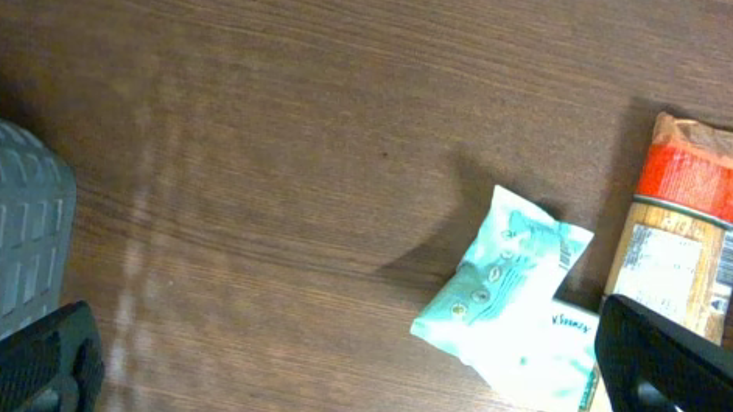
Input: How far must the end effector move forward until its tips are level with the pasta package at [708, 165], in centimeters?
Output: Around 24 cm
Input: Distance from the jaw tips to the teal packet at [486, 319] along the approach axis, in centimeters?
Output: Around 18 cm
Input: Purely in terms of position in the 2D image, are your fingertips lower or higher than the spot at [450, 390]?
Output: Higher
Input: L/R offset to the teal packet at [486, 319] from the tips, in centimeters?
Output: Right 9 cm
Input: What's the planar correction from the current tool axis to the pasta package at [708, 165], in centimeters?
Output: Right 25 cm and down 9 cm
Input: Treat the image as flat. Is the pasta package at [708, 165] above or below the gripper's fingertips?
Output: Above
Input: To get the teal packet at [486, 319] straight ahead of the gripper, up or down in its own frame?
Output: Down
